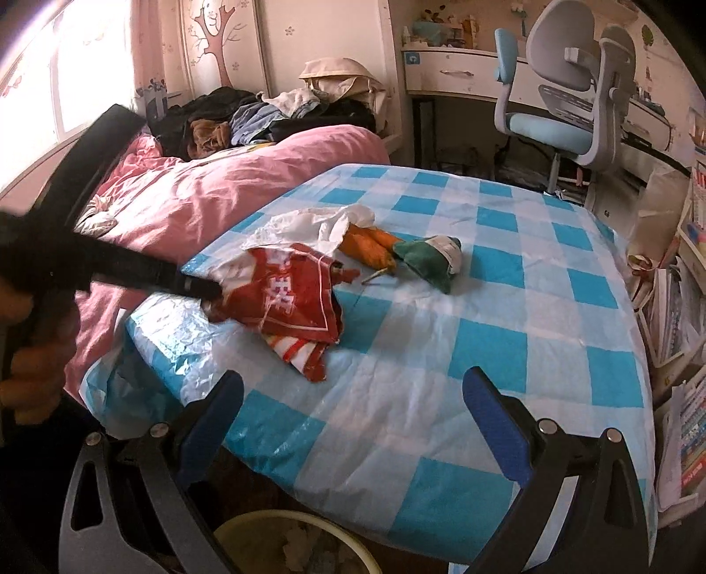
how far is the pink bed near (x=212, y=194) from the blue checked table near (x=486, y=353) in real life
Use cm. Roughly 42.6 cm.
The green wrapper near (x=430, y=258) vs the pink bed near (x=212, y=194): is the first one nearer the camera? Yes.
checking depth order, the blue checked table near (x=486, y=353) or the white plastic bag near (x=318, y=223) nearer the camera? The blue checked table.
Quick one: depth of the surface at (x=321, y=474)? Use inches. Roughly 4.7 in.
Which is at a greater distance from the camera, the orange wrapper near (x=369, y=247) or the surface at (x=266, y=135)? The surface at (x=266, y=135).
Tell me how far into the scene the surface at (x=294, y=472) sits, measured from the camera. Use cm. Roughly 12.2 cm.
